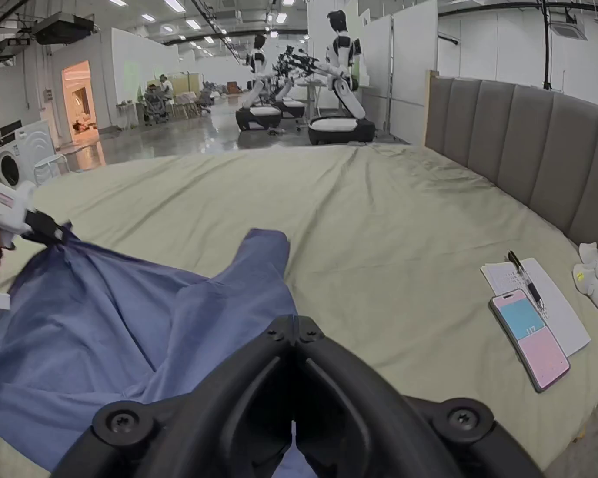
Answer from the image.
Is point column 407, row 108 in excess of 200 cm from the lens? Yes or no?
yes
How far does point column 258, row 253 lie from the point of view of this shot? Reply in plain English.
Measured from the camera, point column 258, row 253 is 36.9 cm away.
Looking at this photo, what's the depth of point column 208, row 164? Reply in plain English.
From the lens, point column 208, row 164 is about 81.4 cm away.
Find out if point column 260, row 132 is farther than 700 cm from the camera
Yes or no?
no
